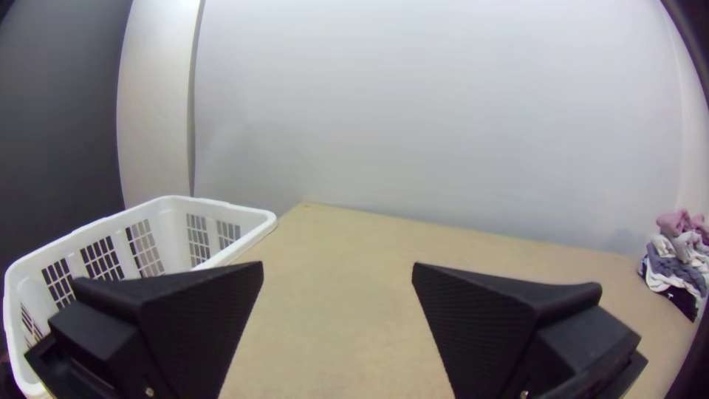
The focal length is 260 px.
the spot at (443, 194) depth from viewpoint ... 538 mm
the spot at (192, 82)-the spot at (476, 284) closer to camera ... the spot at (476, 284)
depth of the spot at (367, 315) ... 241 mm
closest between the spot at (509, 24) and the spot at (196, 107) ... the spot at (509, 24)
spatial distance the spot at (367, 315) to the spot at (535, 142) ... 540 mm
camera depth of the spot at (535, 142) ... 447 mm
